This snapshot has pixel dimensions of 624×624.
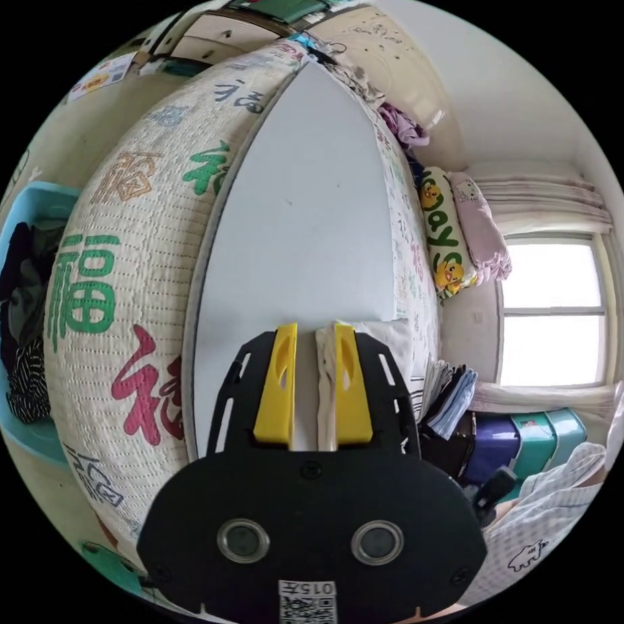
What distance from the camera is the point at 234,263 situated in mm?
161

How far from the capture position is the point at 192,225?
14.7 centimetres

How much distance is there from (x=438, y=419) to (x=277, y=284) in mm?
935

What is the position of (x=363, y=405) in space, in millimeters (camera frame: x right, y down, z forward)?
(21, 38, 69)

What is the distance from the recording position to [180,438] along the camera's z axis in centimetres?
11.9

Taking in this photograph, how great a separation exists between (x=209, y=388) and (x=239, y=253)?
0.122m

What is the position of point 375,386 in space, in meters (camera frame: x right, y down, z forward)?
(0.028, 0.033, 0.076)

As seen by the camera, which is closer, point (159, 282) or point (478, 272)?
point (159, 282)

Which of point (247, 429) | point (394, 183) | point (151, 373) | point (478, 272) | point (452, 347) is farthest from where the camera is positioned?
point (452, 347)

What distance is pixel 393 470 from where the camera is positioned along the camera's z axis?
4.1cm

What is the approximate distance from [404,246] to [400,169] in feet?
1.959

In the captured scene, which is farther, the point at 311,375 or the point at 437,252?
the point at 437,252

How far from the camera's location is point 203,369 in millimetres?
134

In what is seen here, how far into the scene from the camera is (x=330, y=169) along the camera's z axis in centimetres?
28.3

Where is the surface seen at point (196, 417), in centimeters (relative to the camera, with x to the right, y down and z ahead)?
(-9.5, 8.5, 12.3)

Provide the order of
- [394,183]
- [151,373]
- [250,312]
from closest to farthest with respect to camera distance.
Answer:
[151,373] → [250,312] → [394,183]

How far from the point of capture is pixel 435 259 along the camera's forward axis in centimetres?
97.3

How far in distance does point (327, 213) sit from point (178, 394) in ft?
0.950

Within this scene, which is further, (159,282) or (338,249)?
(338,249)

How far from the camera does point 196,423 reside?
121 millimetres

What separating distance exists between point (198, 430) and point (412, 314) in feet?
2.106

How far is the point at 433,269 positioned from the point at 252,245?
3.907 feet

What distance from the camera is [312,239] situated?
0.234 metres
